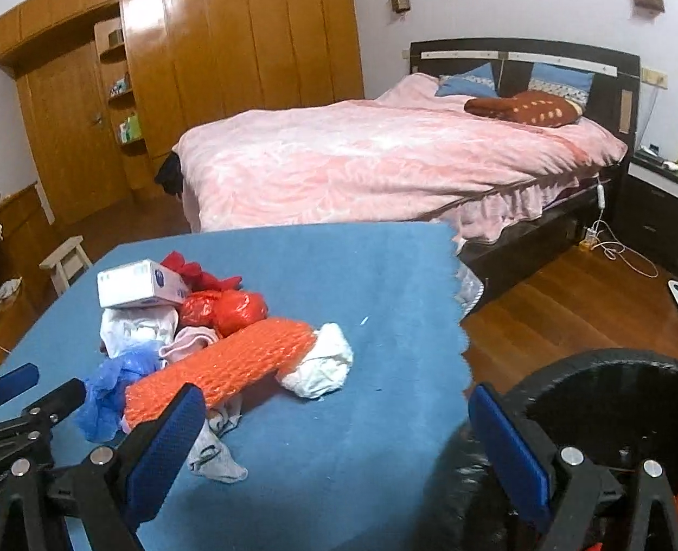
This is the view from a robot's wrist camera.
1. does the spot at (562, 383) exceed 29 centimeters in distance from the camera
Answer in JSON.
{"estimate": false}
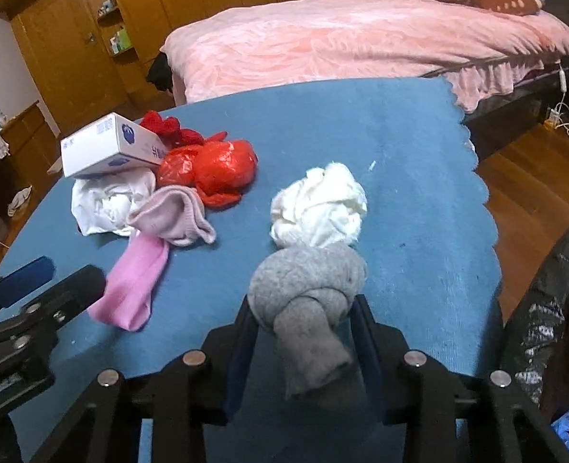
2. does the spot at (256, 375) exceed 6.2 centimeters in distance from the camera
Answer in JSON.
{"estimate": true}
